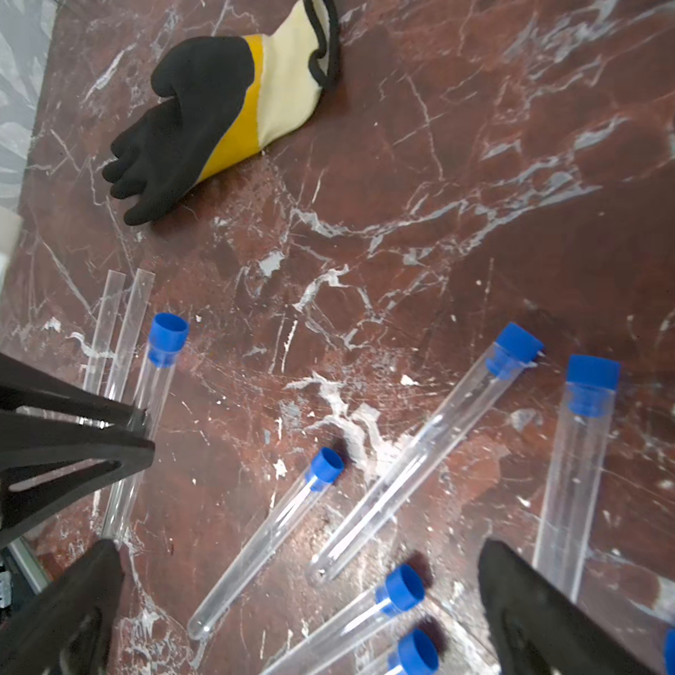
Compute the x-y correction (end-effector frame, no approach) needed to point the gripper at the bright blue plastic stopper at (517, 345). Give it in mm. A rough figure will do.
88 right, 17 up
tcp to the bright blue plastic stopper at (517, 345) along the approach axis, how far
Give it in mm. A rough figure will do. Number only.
75
